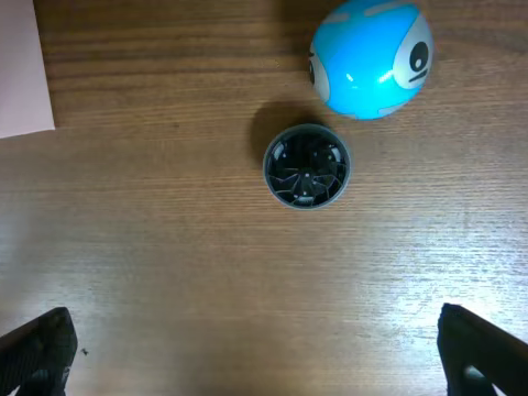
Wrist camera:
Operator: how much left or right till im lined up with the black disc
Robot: 3.5 cm right
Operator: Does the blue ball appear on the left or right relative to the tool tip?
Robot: Right
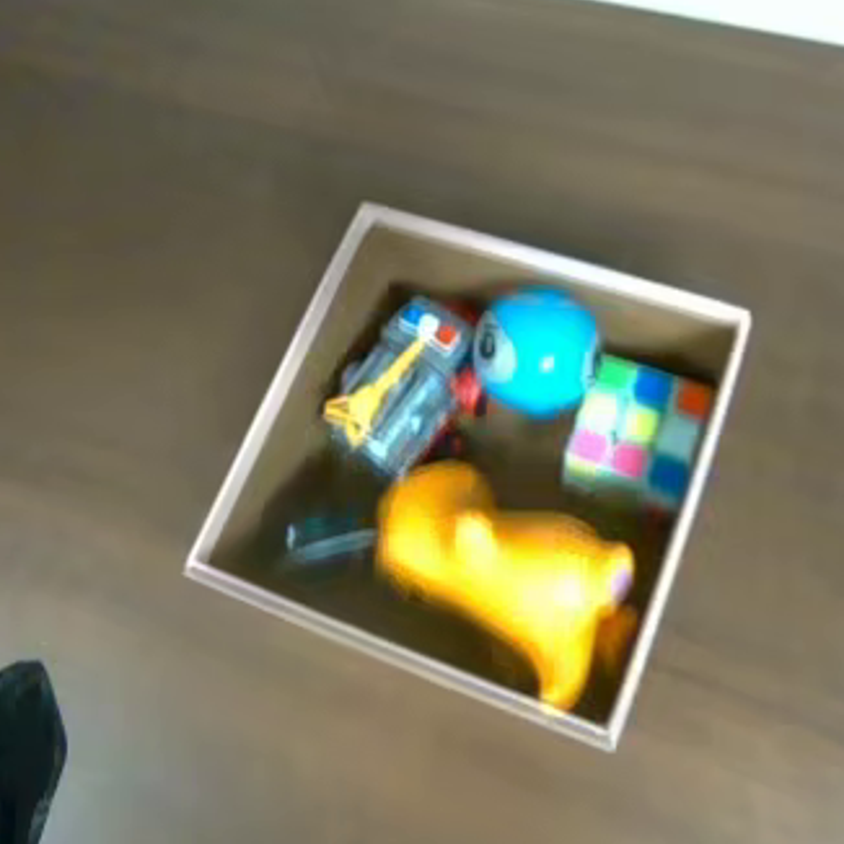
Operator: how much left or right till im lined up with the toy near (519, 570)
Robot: 2.1 cm right
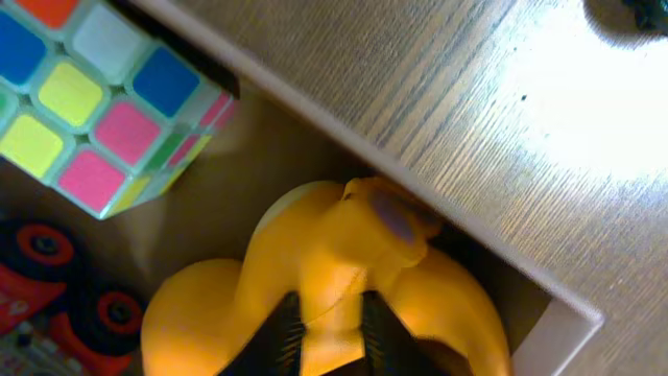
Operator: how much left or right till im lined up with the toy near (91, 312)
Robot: 10.5 cm left
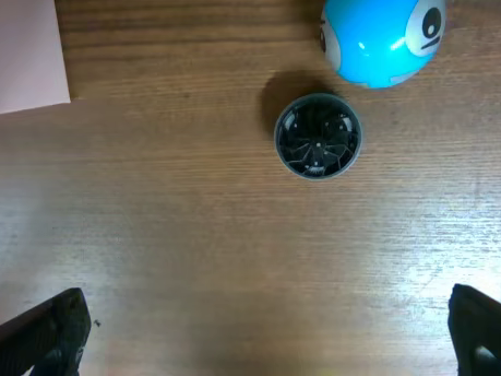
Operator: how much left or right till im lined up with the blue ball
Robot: 5.6 cm right
